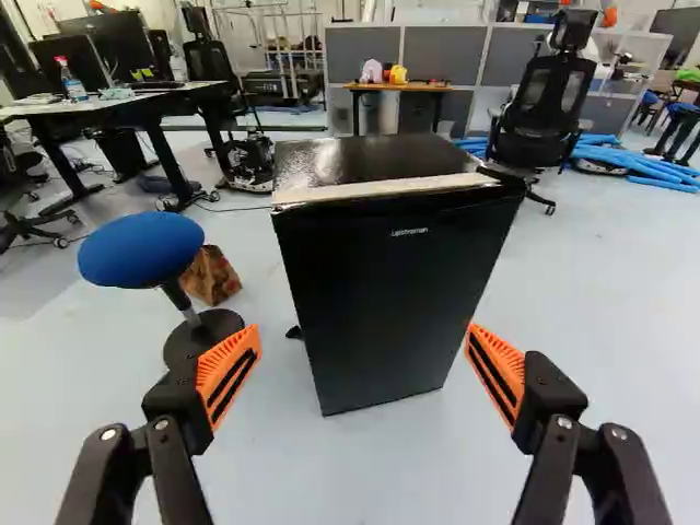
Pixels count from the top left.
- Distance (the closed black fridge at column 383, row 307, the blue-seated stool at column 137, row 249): 64.8 centimetres
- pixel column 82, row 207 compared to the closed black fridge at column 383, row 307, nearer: The closed black fridge at column 383, row 307
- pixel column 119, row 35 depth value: 149.1 centimetres
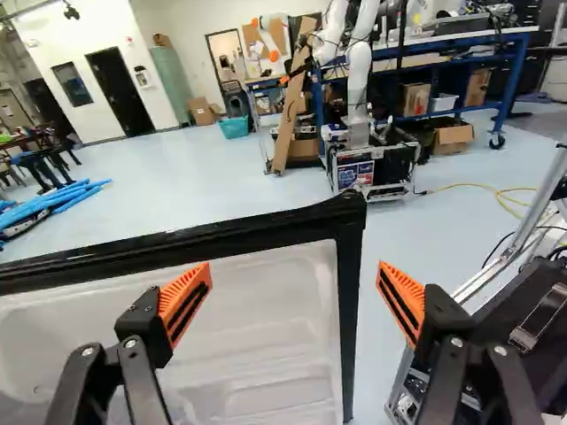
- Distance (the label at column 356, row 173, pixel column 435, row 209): 61.0 centimetres
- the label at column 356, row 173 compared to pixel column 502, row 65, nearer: The label at column 356, row 173
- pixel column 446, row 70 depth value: 200.3 centimetres
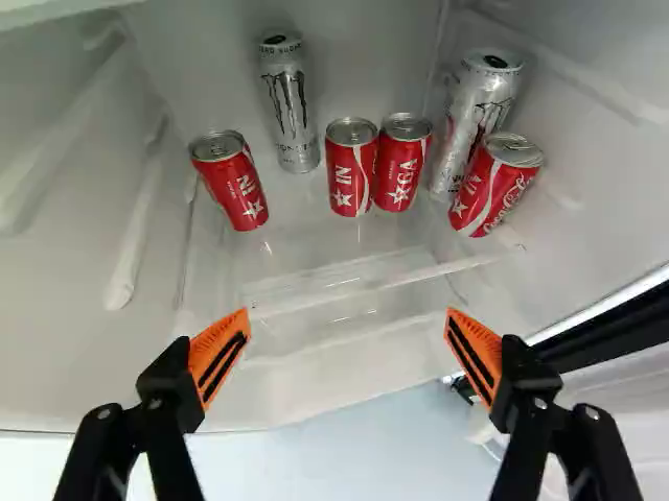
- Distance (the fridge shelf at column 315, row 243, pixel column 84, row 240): 35.0 centimetres
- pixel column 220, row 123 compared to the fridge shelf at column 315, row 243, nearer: Pixel column 220, row 123
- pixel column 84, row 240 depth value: 16.6 centimetres
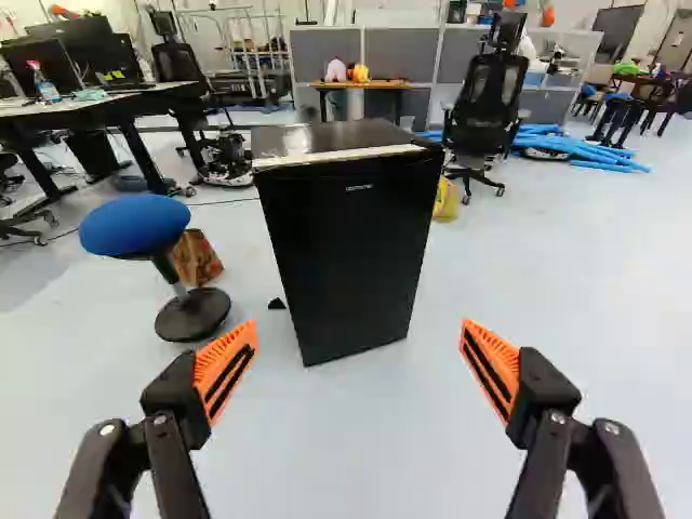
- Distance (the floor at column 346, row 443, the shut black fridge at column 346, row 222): 69.7 centimetres
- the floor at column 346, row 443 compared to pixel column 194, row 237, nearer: The floor at column 346, row 443
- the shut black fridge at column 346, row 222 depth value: 65.7 centimetres
